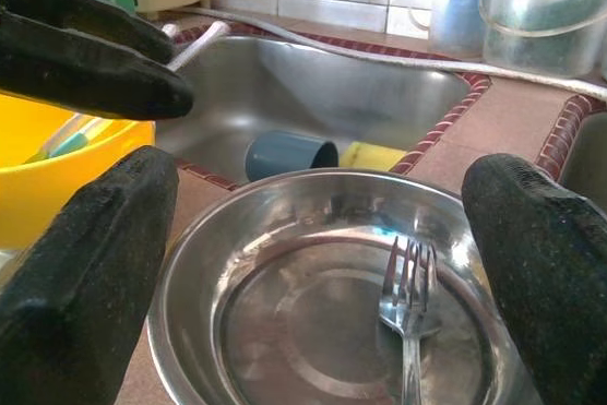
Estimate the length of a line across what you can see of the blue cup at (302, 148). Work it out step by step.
Real size ≈ 10.3 cm
Endpoints: (245, 159), (333, 143)
Size in pixels = √((333 - 245)² + (159 - 143)²) = 89 px
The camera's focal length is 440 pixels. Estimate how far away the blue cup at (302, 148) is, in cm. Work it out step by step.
Depth = focal length · real size / size in pixels = 440 · 10.3 / 89 = 50.9 cm
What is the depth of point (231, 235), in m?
0.197
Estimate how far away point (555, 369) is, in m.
0.067
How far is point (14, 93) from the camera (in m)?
0.124
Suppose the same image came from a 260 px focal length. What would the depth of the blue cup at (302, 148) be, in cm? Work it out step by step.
Depth = focal length · real size / size in pixels = 260 · 10.3 / 89 = 30.1 cm
